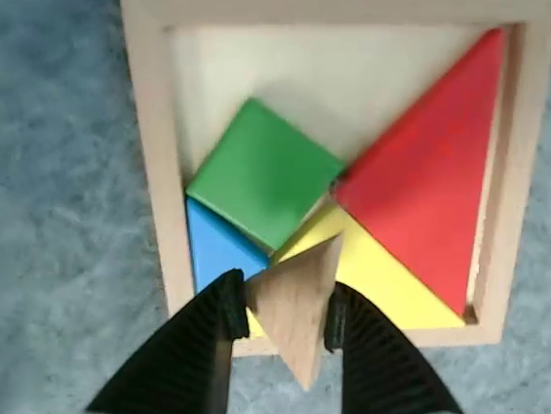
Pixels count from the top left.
Q1. Which of the plain wooden triangle at (289, 295) or the large red triangle at (410, 189) leaves more empty space between itself and the top of the image?
a) the plain wooden triangle
b) the large red triangle
A1. a

Q2. If the photo is revealed on screen with an upward wipe, which of the plain wooden triangle at (289, 295) or the large red triangle at (410, 189) shows up first?
a) the large red triangle
b) the plain wooden triangle
A2. b

Q3. With the gripper at the image centre, which of its sides is less likely to bump the large red triangle at (410, 189), left or right?
a) right
b) left
A3. b

Q4. Suppose the green square and the large red triangle at (410, 189) swapped spots. In the image, which side of the green square would the large red triangle at (410, 189) then be on: right or left?
a) right
b) left
A4. b

